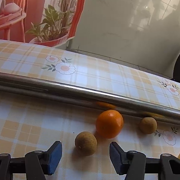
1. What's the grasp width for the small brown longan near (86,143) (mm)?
26 mm
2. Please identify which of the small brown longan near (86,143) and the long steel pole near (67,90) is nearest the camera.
the small brown longan
